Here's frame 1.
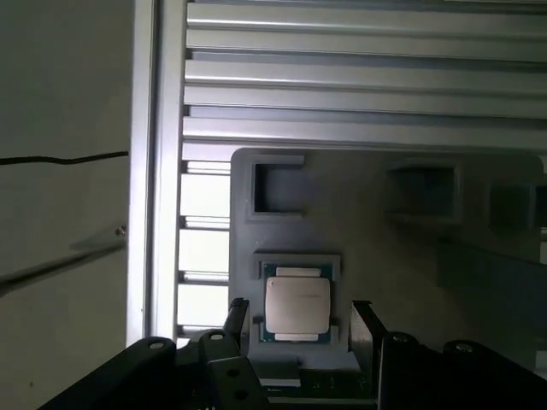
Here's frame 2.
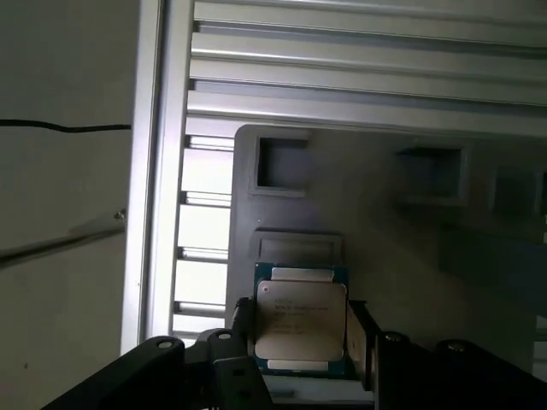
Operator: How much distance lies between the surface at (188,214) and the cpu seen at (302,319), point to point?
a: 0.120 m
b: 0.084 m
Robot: a
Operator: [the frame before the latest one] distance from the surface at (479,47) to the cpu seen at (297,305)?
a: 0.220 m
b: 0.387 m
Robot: a
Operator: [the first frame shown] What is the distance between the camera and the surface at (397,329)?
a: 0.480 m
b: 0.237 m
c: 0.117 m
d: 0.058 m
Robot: b
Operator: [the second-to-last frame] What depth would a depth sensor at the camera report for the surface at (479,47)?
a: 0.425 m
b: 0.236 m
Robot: b
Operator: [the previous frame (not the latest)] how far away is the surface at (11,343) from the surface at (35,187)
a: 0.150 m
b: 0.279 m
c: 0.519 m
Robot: c
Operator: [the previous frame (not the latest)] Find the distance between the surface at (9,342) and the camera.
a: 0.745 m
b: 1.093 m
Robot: b
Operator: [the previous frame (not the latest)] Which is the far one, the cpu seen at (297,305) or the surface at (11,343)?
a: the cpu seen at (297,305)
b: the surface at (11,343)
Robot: b
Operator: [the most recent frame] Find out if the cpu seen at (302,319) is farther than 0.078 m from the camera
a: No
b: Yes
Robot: b
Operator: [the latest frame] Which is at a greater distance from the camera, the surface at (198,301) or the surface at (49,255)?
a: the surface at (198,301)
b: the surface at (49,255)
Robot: b
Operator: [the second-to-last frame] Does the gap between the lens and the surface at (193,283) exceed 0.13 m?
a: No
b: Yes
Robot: b
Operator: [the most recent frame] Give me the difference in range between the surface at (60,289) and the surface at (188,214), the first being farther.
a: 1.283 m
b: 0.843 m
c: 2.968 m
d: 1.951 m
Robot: b
